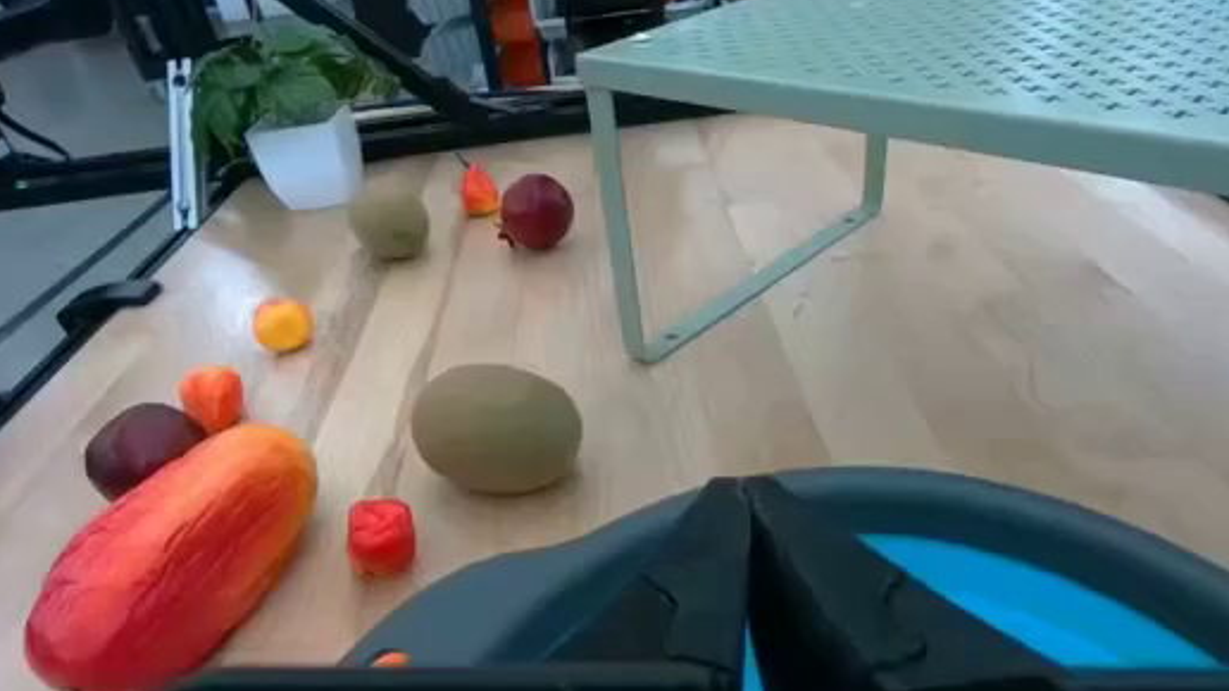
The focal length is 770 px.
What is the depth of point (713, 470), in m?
0.328
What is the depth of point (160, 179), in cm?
71.4
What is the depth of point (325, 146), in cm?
59.6
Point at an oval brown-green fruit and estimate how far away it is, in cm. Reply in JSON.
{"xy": [494, 415], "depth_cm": 30.8}
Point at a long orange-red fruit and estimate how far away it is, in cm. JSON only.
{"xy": [165, 573], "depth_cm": 24.9}
